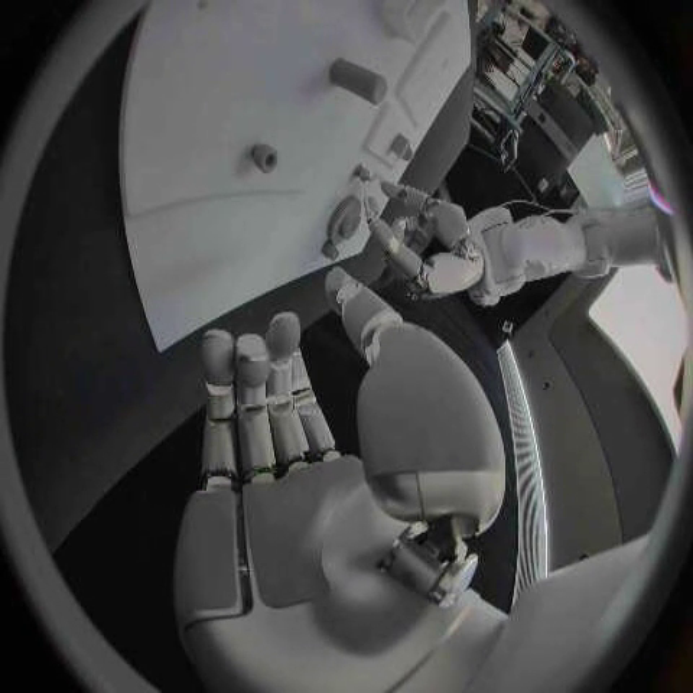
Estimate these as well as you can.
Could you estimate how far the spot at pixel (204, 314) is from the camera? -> 15.6 centimeters
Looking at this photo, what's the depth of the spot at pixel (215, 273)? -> 13.8 centimeters
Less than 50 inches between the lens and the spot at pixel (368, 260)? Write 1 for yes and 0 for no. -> 1
